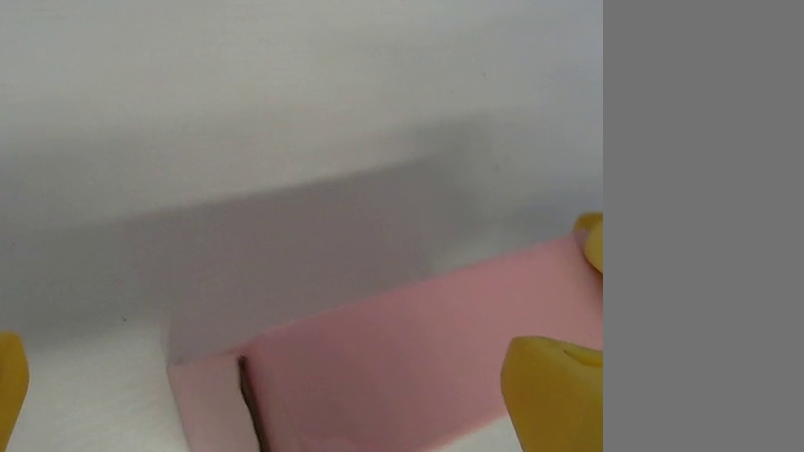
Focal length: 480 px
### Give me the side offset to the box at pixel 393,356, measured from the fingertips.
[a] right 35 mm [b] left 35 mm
a

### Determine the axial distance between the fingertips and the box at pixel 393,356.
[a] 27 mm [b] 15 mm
a

